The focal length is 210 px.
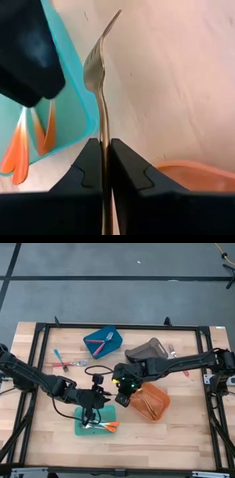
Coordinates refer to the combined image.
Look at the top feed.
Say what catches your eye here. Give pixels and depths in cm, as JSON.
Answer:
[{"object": "gold fork", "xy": [100, 77], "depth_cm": 11.2}]

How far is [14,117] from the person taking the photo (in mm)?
282

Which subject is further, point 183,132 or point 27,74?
point 183,132

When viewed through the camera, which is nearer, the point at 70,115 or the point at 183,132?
the point at 183,132

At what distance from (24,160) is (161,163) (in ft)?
0.449

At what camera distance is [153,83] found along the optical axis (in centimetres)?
23.2

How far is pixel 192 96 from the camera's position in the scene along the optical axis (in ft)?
0.727

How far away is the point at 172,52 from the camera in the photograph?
22.7 cm

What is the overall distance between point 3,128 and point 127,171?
27.2 centimetres

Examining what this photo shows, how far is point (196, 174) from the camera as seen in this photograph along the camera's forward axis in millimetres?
216

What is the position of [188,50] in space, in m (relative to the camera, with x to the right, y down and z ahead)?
(0.070, -0.066, 0.222)

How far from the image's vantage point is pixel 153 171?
0.075m

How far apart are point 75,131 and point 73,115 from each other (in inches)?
0.79

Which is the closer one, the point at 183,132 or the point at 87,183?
the point at 87,183

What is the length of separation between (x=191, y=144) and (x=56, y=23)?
0.679 ft

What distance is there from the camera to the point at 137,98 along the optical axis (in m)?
0.236

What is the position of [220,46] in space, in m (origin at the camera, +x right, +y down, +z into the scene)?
(0.095, -0.067, 0.215)

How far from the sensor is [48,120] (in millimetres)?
258
